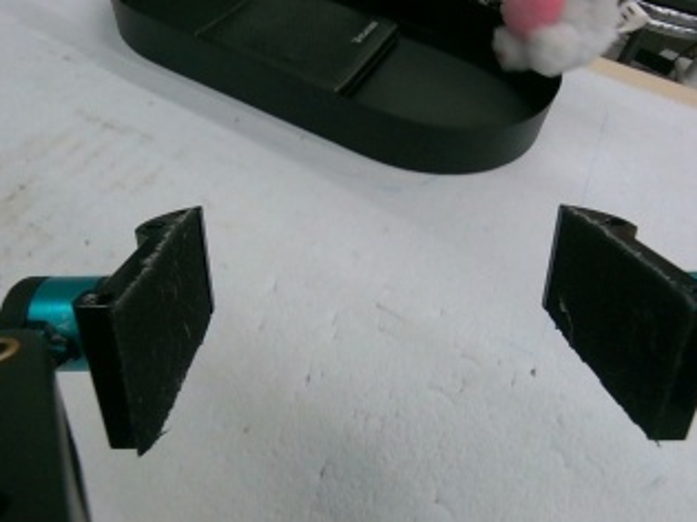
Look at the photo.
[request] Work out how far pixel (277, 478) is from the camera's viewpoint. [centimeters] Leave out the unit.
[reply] 15.2
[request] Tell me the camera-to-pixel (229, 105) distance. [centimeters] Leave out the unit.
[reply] 27.0
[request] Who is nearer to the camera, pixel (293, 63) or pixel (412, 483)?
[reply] pixel (412, 483)
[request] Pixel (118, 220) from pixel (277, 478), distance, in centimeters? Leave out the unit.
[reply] 12.7
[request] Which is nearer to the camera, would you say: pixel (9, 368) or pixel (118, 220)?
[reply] pixel (9, 368)
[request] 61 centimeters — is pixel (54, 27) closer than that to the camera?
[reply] Yep.
